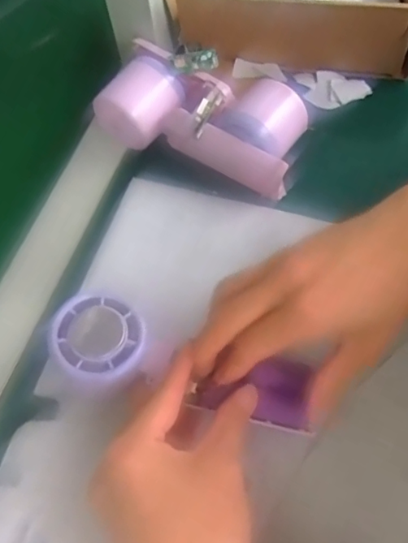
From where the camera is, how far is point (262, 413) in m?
0.325

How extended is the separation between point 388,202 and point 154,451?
0.183 metres

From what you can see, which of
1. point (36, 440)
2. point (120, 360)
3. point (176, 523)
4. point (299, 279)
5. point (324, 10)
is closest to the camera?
point (176, 523)

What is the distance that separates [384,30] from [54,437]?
0.392 meters

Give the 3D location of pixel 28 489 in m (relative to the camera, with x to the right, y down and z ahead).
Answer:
(-0.102, 0.127, 0.329)

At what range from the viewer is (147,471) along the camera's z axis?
0.850 feet

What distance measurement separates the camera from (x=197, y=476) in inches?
10.40

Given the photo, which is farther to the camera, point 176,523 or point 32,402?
point 32,402

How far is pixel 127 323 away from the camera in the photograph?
318mm

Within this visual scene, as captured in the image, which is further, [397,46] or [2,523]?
[397,46]

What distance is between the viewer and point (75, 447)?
13.28 inches

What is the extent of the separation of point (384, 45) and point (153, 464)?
0.375m

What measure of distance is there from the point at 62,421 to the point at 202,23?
33.7 centimetres

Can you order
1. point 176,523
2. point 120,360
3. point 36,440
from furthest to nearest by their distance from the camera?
1. point 36,440
2. point 120,360
3. point 176,523

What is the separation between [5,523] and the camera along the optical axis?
0.323 metres

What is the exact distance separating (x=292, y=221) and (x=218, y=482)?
0.656 ft

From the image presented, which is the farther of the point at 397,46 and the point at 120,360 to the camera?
the point at 397,46

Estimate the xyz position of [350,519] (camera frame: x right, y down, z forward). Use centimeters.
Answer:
(8.2, 13.9, 30.3)

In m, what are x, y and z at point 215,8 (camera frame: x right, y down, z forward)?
(0.010, -0.219, 0.438)

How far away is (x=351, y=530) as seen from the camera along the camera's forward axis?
301 mm

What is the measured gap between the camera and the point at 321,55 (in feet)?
1.516

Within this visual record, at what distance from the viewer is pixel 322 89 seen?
459 mm

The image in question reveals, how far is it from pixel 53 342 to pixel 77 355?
16 mm
